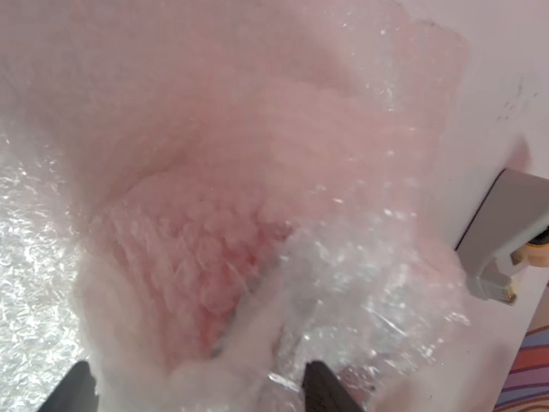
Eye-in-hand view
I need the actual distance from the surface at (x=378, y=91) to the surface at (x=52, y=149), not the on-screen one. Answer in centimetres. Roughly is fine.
Close to 20 cm.
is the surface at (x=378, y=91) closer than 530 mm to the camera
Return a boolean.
True
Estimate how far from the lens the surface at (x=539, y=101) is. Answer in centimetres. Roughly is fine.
Depth: 43 cm.
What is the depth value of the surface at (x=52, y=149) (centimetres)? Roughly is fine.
Depth: 13 cm.
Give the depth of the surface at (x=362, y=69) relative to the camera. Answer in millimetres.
Roughly 240 mm.
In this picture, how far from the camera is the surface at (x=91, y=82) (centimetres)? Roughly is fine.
Roughly 14 cm.
